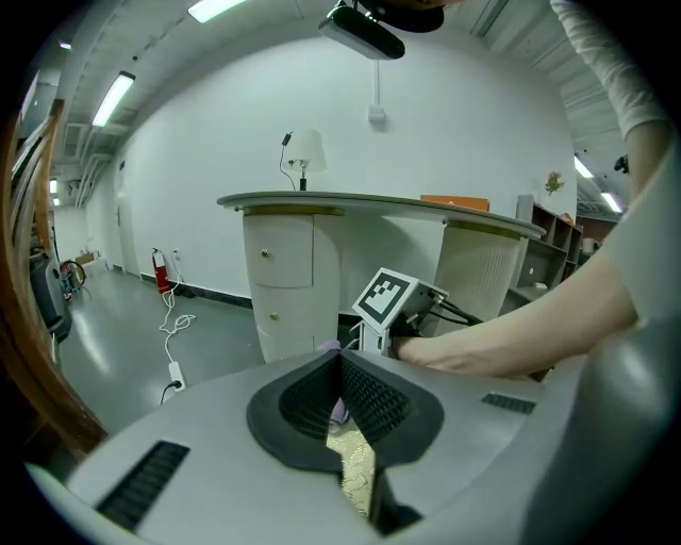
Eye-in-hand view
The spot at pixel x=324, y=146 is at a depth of 0.791m.
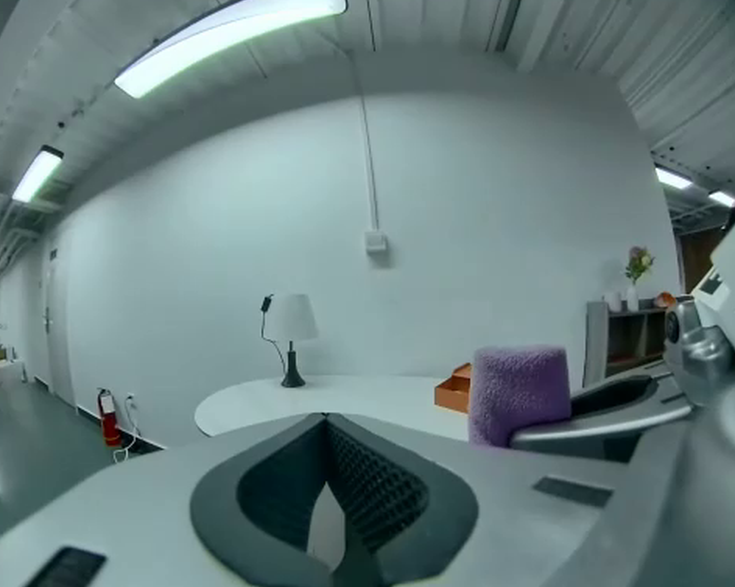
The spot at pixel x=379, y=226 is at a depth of 1.068m.
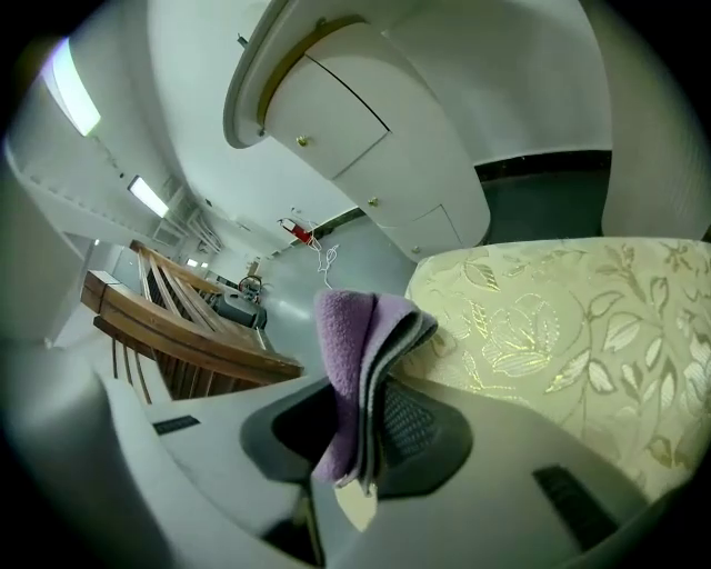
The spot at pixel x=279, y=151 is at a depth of 0.924m.
